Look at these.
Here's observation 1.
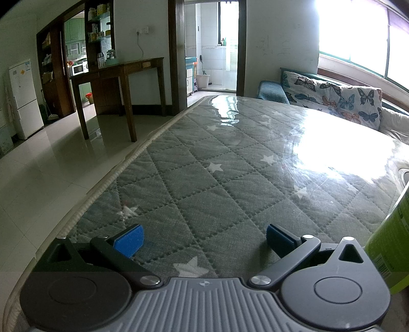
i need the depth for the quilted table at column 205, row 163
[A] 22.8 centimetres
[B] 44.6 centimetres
[A]
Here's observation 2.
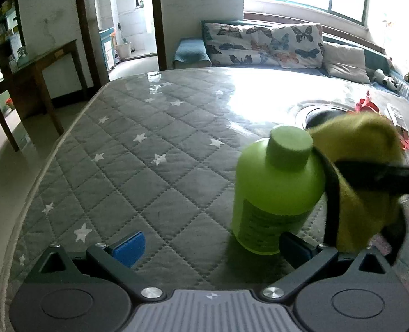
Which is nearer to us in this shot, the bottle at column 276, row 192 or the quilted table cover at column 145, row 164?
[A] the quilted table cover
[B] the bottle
[B]
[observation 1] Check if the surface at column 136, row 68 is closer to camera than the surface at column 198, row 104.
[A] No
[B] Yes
[A]
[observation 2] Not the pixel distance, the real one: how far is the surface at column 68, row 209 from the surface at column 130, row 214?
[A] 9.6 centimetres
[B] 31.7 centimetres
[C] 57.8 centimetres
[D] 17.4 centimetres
[A]
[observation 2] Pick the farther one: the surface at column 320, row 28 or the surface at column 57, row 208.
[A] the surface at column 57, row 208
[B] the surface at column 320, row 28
[B]
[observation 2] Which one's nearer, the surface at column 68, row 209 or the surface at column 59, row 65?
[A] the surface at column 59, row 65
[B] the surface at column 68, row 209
[B]
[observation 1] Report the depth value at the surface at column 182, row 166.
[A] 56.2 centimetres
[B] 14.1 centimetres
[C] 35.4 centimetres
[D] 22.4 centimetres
[D]
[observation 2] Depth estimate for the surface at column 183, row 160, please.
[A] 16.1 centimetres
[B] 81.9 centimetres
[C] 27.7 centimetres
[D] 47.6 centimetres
[C]
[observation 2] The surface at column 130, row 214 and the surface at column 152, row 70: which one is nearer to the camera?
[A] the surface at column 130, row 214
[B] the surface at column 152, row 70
[A]
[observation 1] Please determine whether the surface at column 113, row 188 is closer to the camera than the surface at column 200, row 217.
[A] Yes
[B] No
[B]
